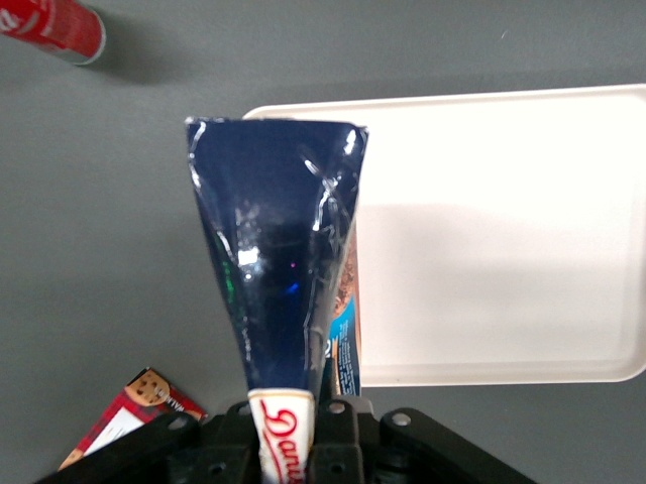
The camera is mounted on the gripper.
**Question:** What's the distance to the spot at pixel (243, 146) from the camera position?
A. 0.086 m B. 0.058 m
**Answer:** A

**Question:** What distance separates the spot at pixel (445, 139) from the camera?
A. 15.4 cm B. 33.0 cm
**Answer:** B

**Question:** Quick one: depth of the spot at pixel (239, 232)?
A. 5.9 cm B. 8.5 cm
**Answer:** B

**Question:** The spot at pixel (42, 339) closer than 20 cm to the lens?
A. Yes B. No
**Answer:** B

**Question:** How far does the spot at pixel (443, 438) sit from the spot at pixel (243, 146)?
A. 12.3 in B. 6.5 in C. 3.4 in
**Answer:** C

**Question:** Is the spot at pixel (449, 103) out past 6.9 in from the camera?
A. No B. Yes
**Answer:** B

